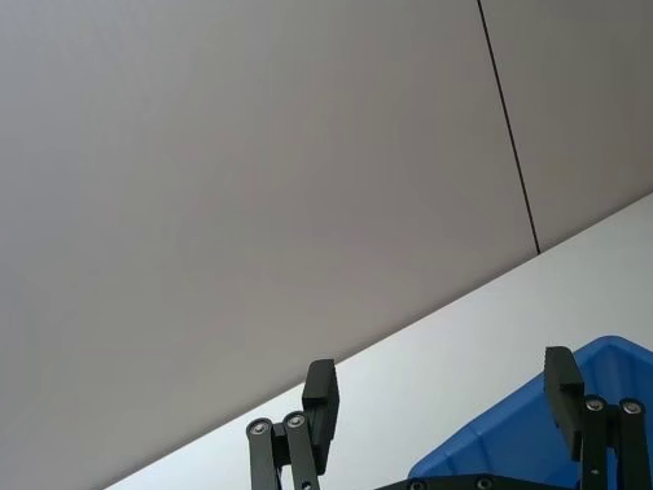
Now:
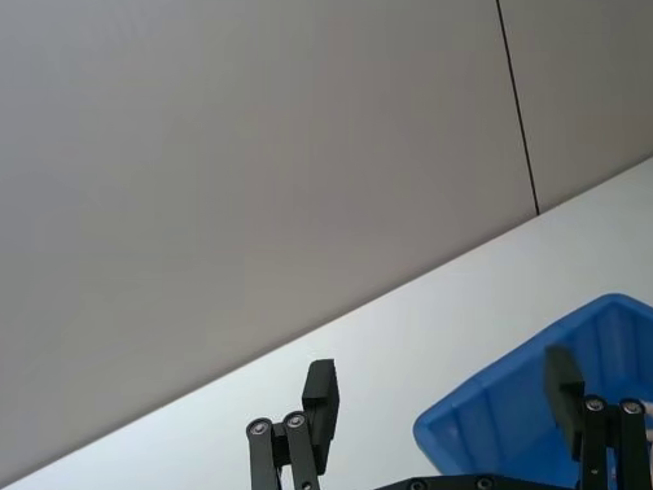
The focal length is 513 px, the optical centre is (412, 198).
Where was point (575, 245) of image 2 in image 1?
[575, 284]
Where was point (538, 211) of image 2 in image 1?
[538, 250]
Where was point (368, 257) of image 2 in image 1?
[368, 300]
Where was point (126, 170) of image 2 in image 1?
[128, 220]
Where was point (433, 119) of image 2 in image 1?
[430, 162]
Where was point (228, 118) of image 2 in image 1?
[228, 167]
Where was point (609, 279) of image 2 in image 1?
[609, 319]
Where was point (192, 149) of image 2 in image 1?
[193, 198]
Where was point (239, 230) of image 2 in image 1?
[239, 276]
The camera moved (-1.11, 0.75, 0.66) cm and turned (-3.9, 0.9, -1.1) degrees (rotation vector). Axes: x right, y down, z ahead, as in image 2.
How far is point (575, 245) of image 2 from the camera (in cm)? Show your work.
In image 1: (575, 284)
Lens distortion: small
With the camera's turn undone = (575, 284) rotated by (3.9, -0.9, 1.1) degrees = (563, 251)
Shift in x = 563 - 575 = -12 px
Pixels from centre = 563 - 412 = 151 px
Depth = (focal length · move right - pixels from centre · move ahead) / shift = (513 · (-1.11) - 151 · 0.66) / (-12) = (-569.43 - 99.66) / (-12) = -669.09 / (-12) = 55.8 cm
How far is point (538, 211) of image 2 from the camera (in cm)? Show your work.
In image 1: (538, 250)
Lens distortion: small
With the camera's turn undone = (538, 250) rotated by (3.9, -0.9, 1.1) degrees = (528, 217)
Shift in x = 528 - 538 = -10 px
Pixels from centre = 528 - 412 = 116 px
Depth = (focal length · move right - pixels from centre · move ahead) / shift = (513 · (-1.11) - 116 · 0.66) / (-10) = (-569.43 - 76.56) / (-10) = -645.99 / (-10) = 64.6 cm
